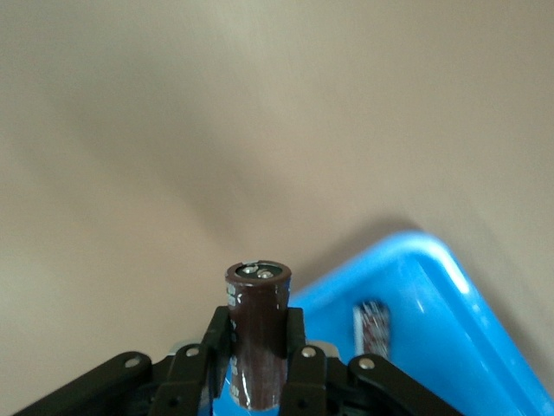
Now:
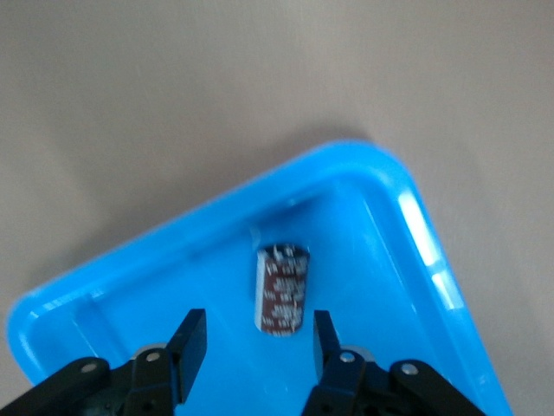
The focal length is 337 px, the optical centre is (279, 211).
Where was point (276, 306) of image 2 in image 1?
[372, 344]
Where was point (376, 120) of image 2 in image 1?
[418, 211]
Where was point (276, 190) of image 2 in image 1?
[364, 268]
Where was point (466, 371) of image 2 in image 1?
[514, 377]
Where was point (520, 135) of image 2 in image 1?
[517, 209]
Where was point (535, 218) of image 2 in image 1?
[542, 262]
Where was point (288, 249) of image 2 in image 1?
[372, 302]
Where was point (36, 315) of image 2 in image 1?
hidden
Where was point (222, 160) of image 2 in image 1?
[318, 249]
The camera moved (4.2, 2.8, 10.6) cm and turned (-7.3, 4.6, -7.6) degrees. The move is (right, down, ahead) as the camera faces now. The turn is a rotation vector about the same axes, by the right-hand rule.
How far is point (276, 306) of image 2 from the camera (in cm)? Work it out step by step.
Match in image 1: (372, 344)
Lens distortion: small
Corrected for the turn = (372, 344) rotated by (7.3, -4.6, 7.6) degrees = (326, 303)
Shift in x = 326 - 276 = 50 px
Pixels from centre = 326 - 279 = 47 px
Depth = (focal length * move right - pixels from centre * move ahead) / shift = (337 * 4.2 - 47 * 10.6) / 50 = (1415.4 - 498.2) / 50 = 917.2 / 50 = 18.3 cm
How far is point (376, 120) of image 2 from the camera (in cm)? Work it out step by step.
Match in image 1: (418, 211)
Lens distortion: small
Corrected for the turn = (418, 211) rotated by (7.3, -4.6, 7.6) degrees = (390, 185)
Shift in y = 185 - 120 = 65 px
Pixels from centre = 185 - 211 = -26 px
Depth = (focal length * move down - pixels from centre * move ahead) / shift = (337 * 2.8 - (-26) * 10.6) / 65 = (943.6 - (-275.6)) / 65 = 1219.2 / 65 = 18.8 cm
